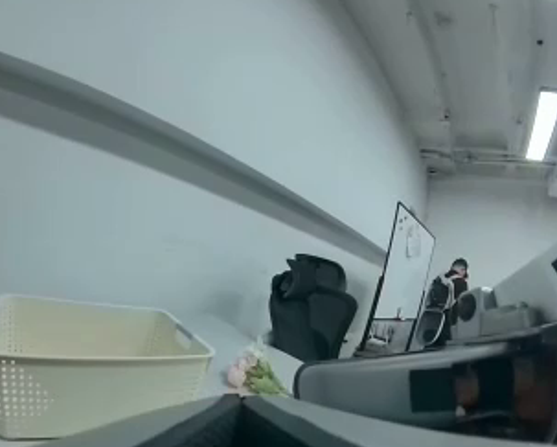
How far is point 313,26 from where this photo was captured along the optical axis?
172.8 centimetres

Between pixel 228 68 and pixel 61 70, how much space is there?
28.45 inches

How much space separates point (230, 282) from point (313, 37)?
1.671 metres

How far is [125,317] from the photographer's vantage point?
0.538 meters

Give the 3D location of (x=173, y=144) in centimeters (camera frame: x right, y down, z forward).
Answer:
(-45.6, -36.2, 117.5)

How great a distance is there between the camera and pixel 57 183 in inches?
31.78

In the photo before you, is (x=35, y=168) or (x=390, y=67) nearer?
(x=35, y=168)

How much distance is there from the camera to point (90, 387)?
284 mm

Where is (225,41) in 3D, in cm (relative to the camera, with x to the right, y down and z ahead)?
(-22.3, -84.7, 117.8)

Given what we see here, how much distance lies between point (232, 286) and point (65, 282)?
2.875 feet

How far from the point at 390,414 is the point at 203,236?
1303mm

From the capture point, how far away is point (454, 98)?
2969mm

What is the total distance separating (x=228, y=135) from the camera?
1.235 m

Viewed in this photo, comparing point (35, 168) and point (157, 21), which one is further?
point (157, 21)

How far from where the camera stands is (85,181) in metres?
0.887

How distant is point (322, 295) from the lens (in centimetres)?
140.5

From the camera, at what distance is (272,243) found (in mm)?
1769

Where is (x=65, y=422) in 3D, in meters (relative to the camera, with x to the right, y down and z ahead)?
(-0.294, 0.271, 0.257)

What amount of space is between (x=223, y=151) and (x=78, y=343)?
969 mm

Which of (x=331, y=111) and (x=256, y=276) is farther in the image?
(x=331, y=111)

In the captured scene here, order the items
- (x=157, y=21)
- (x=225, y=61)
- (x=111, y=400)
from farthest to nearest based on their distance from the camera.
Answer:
(x=225, y=61), (x=157, y=21), (x=111, y=400)

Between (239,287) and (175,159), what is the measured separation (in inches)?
31.51

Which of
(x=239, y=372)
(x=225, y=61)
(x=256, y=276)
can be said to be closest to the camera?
(x=239, y=372)
